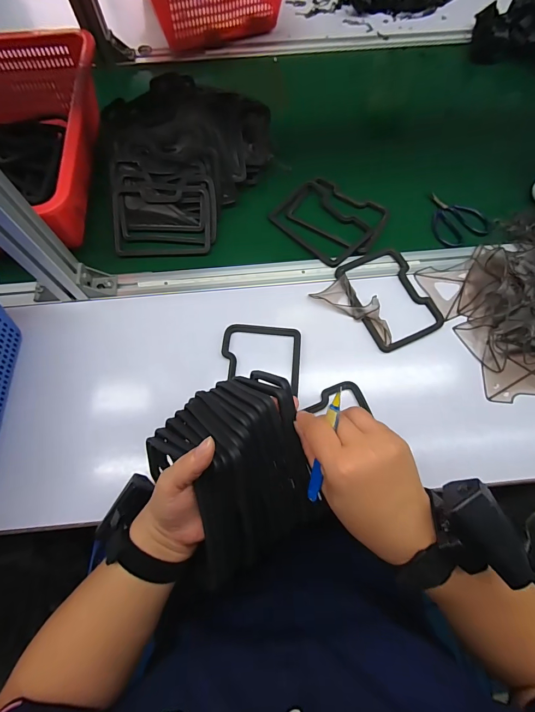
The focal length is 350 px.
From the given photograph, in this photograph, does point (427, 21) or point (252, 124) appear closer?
point (252, 124)

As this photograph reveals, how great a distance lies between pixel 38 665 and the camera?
0.304 metres

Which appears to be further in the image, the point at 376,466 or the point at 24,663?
the point at 24,663

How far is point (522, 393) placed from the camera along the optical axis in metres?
0.455

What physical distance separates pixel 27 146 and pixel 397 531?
70.9 cm

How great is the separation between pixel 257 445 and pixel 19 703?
28.8 centimetres

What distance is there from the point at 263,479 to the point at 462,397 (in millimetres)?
300

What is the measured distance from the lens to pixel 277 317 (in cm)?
49.2

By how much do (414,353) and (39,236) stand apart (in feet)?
1.631

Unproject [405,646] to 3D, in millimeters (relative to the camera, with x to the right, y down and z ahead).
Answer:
(103, 218, 260)

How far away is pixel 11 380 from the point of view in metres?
0.458

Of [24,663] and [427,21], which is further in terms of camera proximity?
[427,21]

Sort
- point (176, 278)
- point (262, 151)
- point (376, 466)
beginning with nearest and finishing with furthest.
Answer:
point (376, 466)
point (176, 278)
point (262, 151)

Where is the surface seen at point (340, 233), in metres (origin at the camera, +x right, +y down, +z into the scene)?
(0.118, -0.200, 0.563)

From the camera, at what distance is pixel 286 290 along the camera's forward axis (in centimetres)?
50.9

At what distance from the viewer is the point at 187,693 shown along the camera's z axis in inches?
9.56

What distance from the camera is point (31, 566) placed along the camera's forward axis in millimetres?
832

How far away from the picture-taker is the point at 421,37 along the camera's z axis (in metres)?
0.727

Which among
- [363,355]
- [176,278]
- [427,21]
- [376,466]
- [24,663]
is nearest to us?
[376,466]

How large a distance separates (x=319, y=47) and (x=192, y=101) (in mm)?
405

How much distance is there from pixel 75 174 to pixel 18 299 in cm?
18.8

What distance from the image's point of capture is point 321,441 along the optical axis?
279 mm

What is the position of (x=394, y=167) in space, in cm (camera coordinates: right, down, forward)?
(45.9, -68.2, 125.1)
